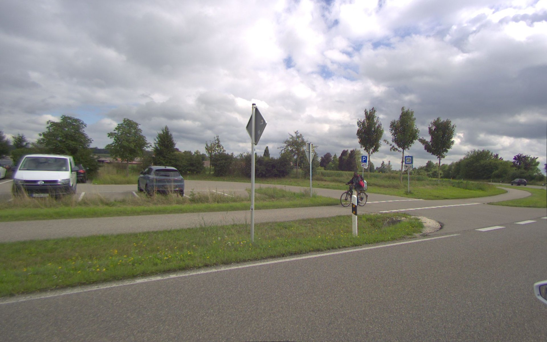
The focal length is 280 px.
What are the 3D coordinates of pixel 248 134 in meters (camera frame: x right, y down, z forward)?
(-0.60, -0.81, 6.16)

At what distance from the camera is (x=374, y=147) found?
97.2ft

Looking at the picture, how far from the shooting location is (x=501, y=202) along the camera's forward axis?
56.0 ft

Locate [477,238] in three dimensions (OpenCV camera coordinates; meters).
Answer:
(4.97, 1.53, 6.89)

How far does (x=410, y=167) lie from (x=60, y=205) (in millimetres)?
21779

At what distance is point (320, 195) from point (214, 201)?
20.6ft

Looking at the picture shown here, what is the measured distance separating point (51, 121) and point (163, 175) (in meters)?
18.4

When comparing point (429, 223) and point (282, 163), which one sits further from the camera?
point (282, 163)

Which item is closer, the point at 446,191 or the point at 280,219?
the point at 280,219

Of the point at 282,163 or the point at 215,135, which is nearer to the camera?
the point at 282,163

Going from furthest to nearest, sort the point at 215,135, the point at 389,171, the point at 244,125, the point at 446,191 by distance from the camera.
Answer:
the point at 215,135
the point at 389,171
the point at 446,191
the point at 244,125

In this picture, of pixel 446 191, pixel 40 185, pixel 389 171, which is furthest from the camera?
pixel 389 171

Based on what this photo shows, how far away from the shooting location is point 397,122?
24.9 meters

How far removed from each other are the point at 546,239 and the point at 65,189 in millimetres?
15823

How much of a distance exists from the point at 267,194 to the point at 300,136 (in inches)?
722

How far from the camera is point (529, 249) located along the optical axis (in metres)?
5.88

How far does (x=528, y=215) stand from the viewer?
11515mm

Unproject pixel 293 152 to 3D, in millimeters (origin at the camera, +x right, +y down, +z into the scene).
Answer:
(2116, -2345, 33309)

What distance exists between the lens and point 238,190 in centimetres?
1866

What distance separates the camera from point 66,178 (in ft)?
38.2

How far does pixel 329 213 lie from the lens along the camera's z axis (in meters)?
10.8

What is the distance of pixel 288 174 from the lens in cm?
3266

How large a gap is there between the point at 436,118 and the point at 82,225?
105 ft
